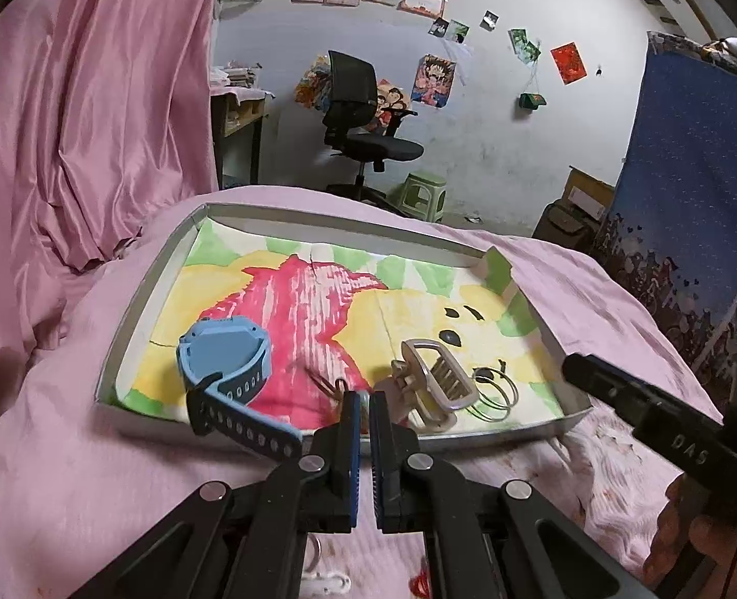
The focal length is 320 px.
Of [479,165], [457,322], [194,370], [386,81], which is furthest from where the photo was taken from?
[479,165]

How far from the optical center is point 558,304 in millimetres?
412

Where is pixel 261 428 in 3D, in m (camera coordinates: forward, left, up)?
(0.102, 0.038, -0.046)

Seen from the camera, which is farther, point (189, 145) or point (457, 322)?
point (189, 145)

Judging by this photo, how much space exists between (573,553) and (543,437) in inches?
7.93

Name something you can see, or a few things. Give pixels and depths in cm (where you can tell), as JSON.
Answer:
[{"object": "green stool", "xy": [422, 196], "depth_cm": 195.3}, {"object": "office chair", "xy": [363, 116]}, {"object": "blue patterned cloth", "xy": [698, 167]}, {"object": "blue watch", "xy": [227, 361], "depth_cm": 15.2}, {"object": "shallow tray", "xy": [152, 291], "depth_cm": 19.4}]

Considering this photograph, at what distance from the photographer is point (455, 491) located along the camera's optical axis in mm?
60

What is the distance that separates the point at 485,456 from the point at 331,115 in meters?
1.654

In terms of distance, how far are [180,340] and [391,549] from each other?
0.511ft

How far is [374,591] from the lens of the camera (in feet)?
0.316

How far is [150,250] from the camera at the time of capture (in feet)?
0.957

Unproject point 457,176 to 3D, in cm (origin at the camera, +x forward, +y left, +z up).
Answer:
(214.8, -65.1, 91.2)

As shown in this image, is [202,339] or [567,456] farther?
[567,456]

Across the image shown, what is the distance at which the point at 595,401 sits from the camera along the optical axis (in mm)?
258

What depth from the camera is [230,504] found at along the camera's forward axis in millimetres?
55

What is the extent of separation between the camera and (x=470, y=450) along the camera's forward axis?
18.5cm

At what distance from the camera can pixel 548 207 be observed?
4.773 feet

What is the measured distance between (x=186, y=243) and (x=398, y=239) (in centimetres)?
23.2
